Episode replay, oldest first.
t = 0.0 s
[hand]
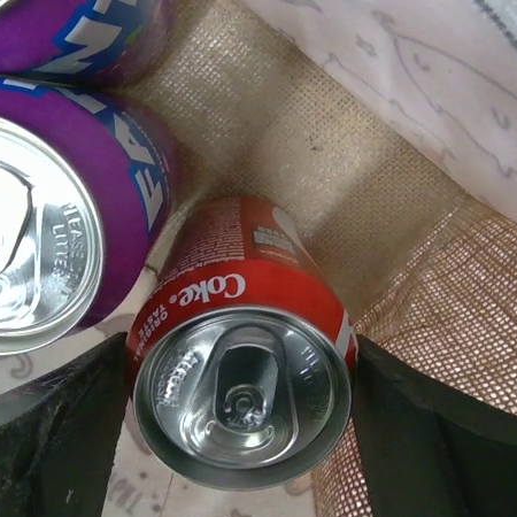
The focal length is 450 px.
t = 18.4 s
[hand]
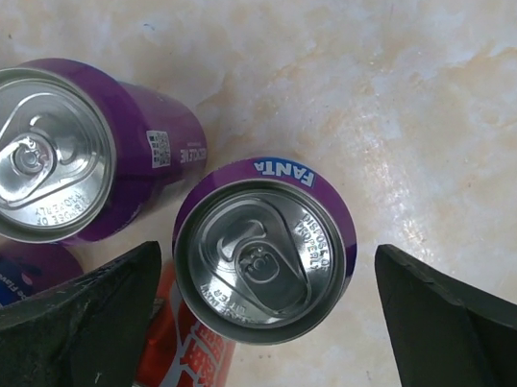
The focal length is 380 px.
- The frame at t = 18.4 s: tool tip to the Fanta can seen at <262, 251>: 0.03 m
